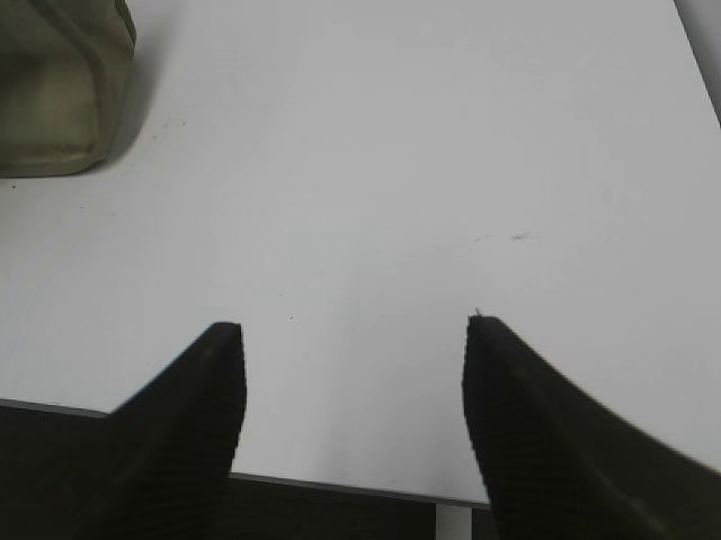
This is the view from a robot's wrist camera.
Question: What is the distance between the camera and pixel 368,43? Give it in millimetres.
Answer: about 482 mm

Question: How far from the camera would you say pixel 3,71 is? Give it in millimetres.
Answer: about 359 mm

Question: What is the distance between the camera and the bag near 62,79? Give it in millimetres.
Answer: about 373 mm

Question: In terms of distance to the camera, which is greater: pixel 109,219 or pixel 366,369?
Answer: pixel 109,219

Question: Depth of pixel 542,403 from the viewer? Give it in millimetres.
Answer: about 84 mm

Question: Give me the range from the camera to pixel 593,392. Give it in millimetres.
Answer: about 308 mm

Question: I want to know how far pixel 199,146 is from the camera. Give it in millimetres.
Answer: about 420 mm

